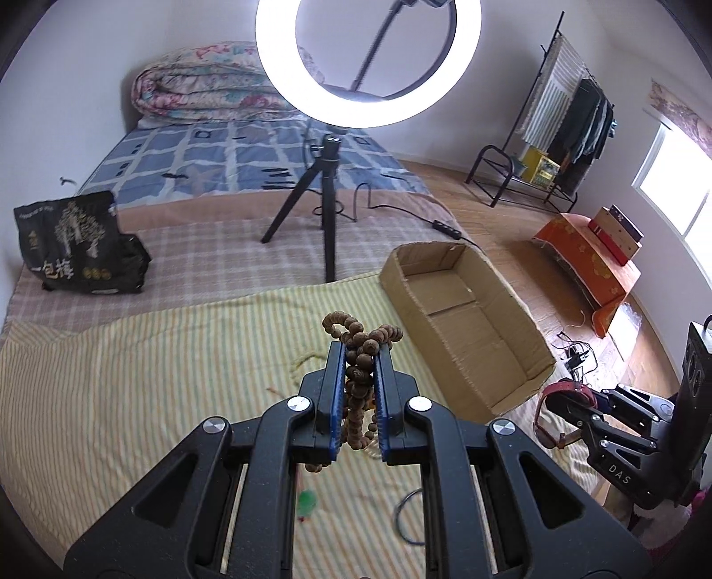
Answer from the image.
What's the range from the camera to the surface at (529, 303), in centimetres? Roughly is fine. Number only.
107
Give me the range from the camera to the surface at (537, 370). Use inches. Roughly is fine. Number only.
13
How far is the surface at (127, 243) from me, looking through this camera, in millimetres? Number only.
251
